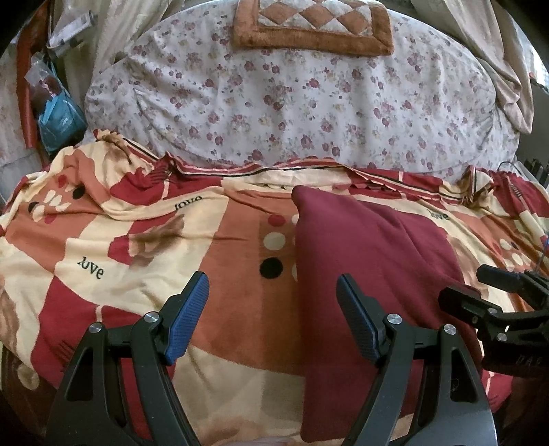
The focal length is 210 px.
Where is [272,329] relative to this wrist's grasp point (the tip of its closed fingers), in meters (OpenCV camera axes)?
(0.001, 0.066, 0.056)

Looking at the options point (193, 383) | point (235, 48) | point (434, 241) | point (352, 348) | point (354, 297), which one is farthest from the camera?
point (235, 48)

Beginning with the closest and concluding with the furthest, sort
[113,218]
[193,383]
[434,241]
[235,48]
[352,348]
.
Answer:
[352,348] → [193,383] → [434,241] → [113,218] → [235,48]

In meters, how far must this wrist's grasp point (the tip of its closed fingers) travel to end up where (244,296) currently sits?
0.099

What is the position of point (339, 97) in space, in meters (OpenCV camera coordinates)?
(0.152, -0.288, 0.400)

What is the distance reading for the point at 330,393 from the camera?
0.103m

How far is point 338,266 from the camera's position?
0.556 ft

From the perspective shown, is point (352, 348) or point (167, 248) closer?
point (352, 348)

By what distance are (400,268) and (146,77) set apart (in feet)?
2.294

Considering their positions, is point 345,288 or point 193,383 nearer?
point 345,288

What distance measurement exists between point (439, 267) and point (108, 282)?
0.411m

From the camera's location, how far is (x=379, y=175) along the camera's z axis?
41.3 centimetres

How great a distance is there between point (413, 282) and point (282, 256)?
0.156 m

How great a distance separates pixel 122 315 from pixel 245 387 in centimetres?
15.6

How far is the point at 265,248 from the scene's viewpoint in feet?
0.897

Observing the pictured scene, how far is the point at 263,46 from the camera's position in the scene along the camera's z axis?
1.210 feet

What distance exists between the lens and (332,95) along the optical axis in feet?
1.313

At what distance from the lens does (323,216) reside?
215mm

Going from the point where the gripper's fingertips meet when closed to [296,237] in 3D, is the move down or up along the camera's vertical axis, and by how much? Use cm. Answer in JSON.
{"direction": "up", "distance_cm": 2.2}

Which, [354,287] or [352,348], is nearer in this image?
[354,287]

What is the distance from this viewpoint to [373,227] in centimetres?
21.0

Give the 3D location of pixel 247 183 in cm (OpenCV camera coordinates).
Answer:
(-5.0, -8.3, 41.7)

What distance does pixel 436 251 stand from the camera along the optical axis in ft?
0.590

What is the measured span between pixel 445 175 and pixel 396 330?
22.28 inches

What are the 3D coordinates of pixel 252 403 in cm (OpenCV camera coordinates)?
(-1.7, 15.5, 13.4)

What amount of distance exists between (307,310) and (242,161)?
0.372 m

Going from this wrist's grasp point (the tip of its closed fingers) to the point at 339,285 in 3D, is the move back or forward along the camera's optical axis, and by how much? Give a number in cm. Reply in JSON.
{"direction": "back", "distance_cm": 2.3}
